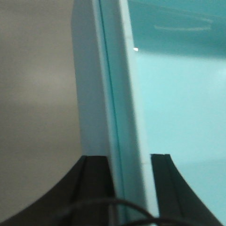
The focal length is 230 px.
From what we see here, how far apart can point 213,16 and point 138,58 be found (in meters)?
0.10

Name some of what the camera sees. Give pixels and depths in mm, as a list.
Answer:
- pale blue bins (202, 117): 203 mm

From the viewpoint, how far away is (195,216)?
0.220ft

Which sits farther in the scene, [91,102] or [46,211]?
[91,102]

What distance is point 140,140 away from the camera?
0.09m

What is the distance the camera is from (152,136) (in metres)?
0.19

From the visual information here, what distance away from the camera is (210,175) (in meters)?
0.20

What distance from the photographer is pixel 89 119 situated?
153 mm

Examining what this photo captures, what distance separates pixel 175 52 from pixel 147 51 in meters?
0.03

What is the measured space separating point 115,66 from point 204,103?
13.5 cm

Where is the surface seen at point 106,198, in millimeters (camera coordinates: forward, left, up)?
(81, 2, -29)

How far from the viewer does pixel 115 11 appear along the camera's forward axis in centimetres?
10.0

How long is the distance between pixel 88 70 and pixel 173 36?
0.11 meters

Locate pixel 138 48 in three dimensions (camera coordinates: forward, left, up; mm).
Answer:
(201, -23, 57)

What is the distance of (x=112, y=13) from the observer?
0.10 m

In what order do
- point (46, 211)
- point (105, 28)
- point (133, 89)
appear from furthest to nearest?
point (105, 28), point (133, 89), point (46, 211)

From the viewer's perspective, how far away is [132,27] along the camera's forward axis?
0.21m

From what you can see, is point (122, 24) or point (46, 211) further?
point (122, 24)
